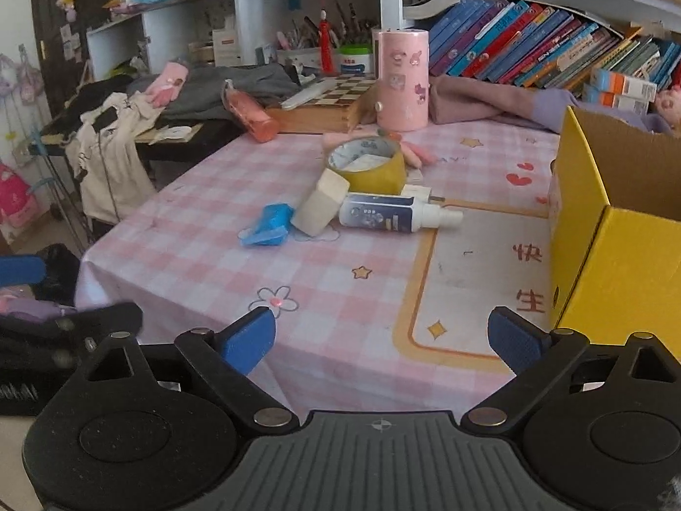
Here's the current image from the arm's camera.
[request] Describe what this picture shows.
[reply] A robot gripper with blue pads faces a table with a pink checked tablecloth, holding a roll of tape, a tube, a small blue packet, a pale block, a pink cylinder and a yellow box, with a row of books behind.
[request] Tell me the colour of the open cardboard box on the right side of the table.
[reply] The open cardboard box is yellow.
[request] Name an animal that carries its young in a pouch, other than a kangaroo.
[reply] A koala carries its young in a pouch.
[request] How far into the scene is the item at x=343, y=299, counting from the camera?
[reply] 27.7 cm
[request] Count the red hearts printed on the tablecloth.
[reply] There are two red hearts printed on the tablecloth.
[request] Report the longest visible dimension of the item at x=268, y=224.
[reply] 5.2 cm
